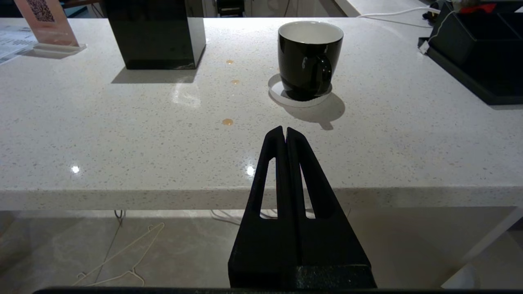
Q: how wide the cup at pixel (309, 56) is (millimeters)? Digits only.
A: 84
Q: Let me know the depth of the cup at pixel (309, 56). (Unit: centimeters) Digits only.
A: 34.6
